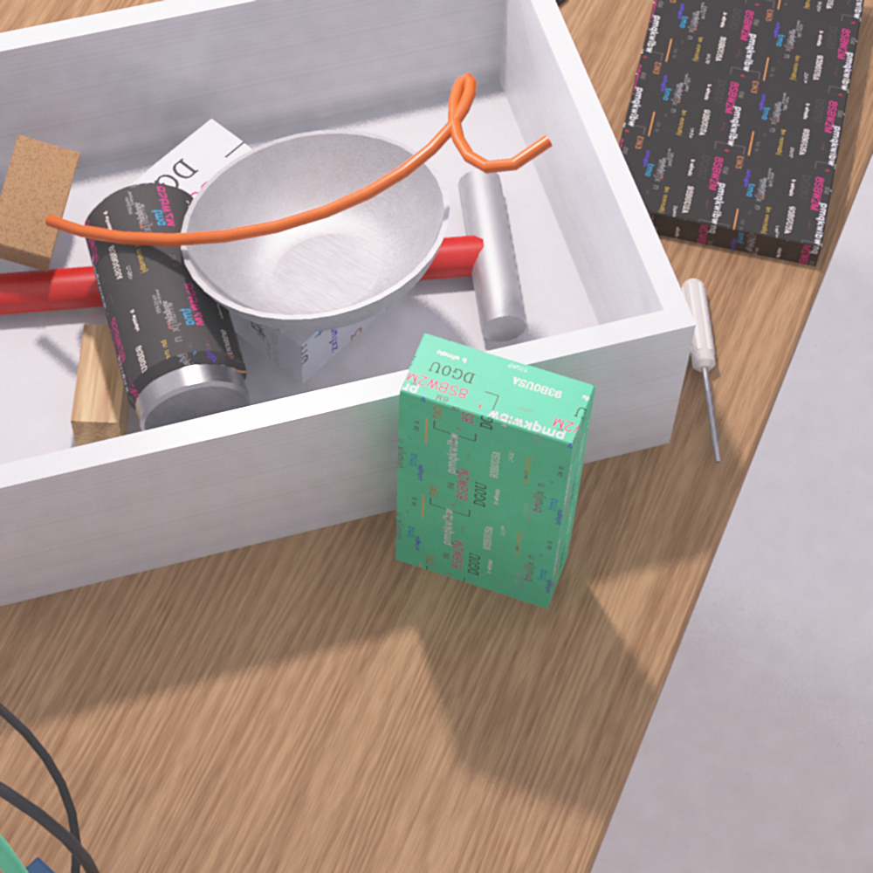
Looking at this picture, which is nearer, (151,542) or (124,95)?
(151,542)

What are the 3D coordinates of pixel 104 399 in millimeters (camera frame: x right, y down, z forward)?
(-187, -21, 1206)

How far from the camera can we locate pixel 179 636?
116.7 centimetres

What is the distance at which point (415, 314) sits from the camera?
1.281 m

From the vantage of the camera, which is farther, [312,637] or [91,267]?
[91,267]

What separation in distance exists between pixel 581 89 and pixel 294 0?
18.1 cm

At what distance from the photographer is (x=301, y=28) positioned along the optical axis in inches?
50.57

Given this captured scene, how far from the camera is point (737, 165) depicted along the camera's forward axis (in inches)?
52.12

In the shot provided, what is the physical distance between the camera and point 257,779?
3.690 feet

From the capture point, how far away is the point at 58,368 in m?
1.253

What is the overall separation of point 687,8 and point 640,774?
2.415 ft

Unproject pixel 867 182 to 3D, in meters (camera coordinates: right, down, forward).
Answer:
(0.444, -0.262, 2.208)

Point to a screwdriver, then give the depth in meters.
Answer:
(703, 348), 1.260 meters

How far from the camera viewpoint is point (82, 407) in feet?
3.948

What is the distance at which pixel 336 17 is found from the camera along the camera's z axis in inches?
50.60

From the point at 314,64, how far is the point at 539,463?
0.374 m

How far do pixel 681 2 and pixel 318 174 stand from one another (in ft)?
1.022

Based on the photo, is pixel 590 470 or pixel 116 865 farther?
pixel 590 470
